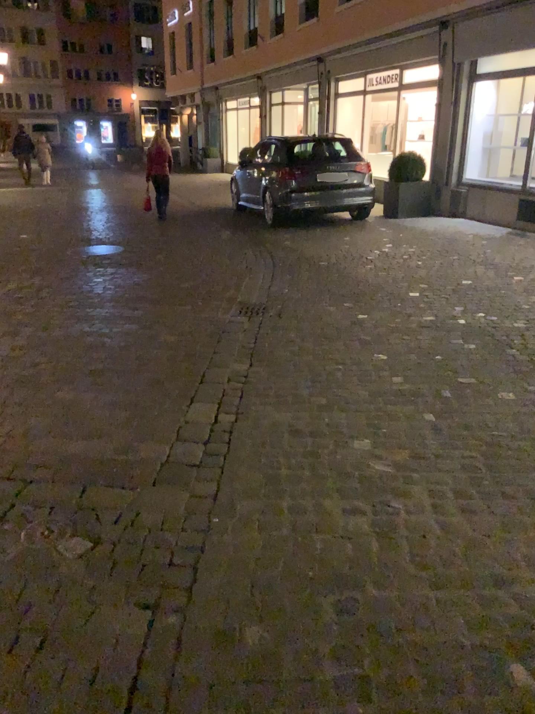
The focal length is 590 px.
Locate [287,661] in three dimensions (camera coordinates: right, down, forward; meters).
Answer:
(0.06, 0.84, 1.60)

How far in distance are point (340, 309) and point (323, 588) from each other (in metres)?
3.30

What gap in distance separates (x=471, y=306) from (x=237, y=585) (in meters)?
3.62

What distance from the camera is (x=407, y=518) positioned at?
2164 millimetres

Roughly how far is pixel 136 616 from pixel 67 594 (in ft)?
0.80

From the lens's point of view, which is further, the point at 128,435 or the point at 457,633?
the point at 128,435

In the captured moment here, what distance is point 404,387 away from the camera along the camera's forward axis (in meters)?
3.35

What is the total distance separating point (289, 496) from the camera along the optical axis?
2.34 metres

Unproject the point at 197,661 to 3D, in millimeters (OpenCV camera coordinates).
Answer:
(-187, 850, 1617)

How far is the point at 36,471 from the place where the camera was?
2.50 m

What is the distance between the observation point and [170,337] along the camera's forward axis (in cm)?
424

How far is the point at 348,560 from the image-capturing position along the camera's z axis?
1.96 metres

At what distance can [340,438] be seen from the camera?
280 cm

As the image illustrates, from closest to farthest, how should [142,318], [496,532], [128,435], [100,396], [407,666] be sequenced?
1. [407,666]
2. [496,532]
3. [128,435]
4. [100,396]
5. [142,318]

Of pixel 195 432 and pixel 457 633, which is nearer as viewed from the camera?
pixel 457 633

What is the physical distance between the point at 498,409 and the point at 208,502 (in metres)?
1.61

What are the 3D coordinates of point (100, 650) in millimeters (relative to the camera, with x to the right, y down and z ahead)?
(-462, 835, 1647)

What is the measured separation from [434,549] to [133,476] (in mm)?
1236

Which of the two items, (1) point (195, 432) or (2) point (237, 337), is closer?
(1) point (195, 432)

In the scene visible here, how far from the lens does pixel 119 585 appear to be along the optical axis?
189 cm

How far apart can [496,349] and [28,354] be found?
3.08m

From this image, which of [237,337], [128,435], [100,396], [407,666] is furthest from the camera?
[237,337]

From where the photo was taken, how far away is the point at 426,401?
10.4 ft
